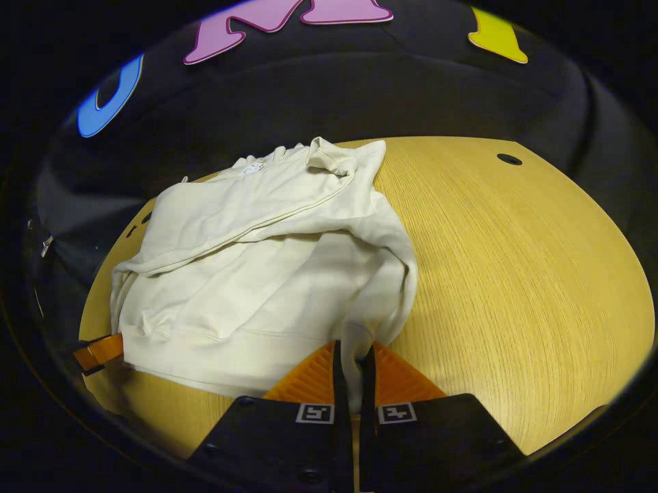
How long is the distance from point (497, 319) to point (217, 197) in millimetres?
427

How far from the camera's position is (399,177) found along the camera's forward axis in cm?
30.6

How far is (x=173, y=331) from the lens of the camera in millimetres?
166

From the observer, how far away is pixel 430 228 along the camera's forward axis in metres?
0.220

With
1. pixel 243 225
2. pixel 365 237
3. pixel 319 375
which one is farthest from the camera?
pixel 243 225

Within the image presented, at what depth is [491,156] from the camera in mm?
313

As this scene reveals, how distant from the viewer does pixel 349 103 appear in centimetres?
34.7

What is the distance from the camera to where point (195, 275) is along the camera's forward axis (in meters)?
0.234

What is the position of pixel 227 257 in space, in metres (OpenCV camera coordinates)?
(-0.122, 0.014, 0.245)

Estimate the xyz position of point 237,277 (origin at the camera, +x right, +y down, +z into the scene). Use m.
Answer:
(-0.097, 0.036, 0.215)

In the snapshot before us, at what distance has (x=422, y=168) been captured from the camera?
1.028ft

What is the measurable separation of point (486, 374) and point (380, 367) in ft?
0.302

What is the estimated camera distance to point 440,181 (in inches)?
10.96

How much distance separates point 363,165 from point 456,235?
0.177 metres

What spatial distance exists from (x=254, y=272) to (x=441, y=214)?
0.727 feet

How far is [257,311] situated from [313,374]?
9.4cm

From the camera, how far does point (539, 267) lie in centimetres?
14.5

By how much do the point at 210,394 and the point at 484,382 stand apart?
8.86 inches

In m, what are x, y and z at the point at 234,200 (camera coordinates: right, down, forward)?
(-0.148, -0.080, 0.311)

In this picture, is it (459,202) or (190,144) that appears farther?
(190,144)

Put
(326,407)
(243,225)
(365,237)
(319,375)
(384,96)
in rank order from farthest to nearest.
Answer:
(384,96), (243,225), (365,237), (319,375), (326,407)

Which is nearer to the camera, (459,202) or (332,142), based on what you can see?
(459,202)

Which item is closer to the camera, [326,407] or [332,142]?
[326,407]
